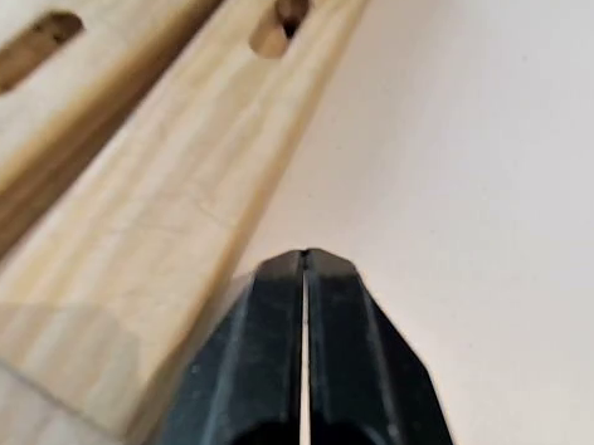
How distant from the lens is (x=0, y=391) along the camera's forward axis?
0.213 feet

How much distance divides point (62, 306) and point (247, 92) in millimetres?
65

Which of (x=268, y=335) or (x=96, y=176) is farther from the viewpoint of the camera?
(x=96, y=176)

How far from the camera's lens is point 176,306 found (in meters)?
0.074

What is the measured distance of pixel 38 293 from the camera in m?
0.071

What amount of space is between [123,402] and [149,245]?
0.099 feet

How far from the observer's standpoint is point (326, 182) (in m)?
0.114

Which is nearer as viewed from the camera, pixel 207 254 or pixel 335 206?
pixel 207 254

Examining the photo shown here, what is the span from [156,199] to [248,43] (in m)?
0.052

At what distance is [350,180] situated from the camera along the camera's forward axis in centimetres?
11.7

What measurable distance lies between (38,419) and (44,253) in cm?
3.1

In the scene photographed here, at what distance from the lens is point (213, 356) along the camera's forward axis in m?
0.058

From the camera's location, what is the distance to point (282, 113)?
99 mm

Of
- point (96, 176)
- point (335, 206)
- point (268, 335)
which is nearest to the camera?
point (268, 335)

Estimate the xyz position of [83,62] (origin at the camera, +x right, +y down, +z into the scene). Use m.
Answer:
(-0.051, -0.039, 0.095)

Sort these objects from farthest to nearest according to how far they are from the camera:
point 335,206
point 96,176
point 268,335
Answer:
point 335,206, point 96,176, point 268,335

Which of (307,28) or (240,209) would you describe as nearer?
(240,209)

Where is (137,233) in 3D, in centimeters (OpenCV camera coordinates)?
(-3.3, 0.2, 8.0)

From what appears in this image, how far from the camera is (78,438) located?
6.3 cm

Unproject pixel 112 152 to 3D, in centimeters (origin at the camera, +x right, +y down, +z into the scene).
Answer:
(-4.1, -1.6, 8.7)

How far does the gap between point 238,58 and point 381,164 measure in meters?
0.052

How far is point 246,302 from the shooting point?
6.7cm
